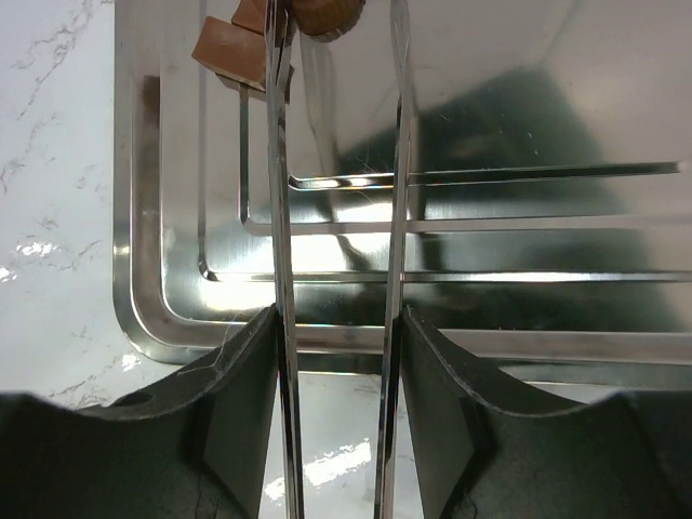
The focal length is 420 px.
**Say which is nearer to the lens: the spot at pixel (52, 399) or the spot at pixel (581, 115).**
The spot at pixel (581, 115)

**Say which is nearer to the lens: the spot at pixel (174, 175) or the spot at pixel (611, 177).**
The spot at pixel (611, 177)

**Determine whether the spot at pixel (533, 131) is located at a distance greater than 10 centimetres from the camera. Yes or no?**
Yes

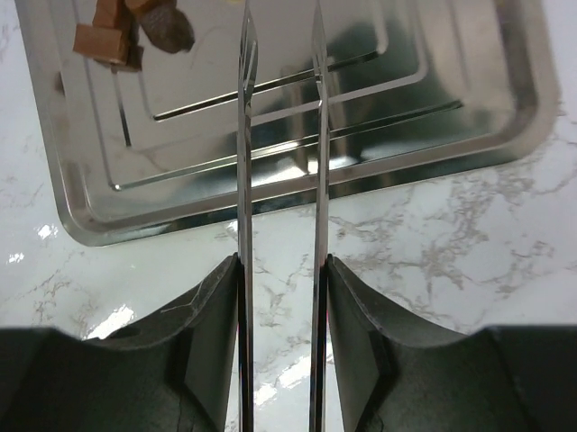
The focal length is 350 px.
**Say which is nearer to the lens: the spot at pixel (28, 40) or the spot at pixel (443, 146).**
The spot at pixel (443, 146)

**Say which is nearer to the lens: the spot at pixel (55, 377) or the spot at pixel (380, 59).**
The spot at pixel (55, 377)

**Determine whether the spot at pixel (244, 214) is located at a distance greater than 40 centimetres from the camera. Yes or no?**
No

